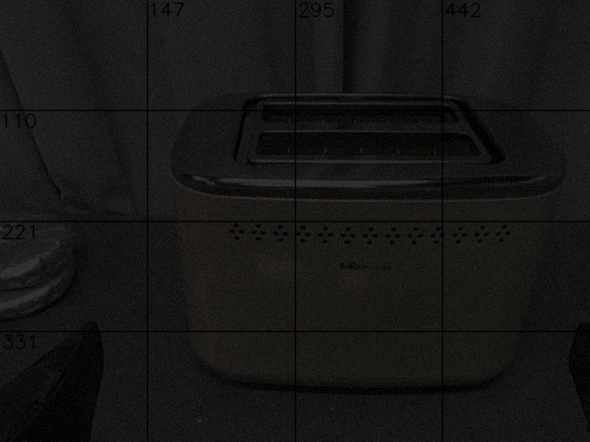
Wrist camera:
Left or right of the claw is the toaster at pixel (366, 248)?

right

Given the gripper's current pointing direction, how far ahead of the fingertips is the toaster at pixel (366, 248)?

~20.5 centimetres

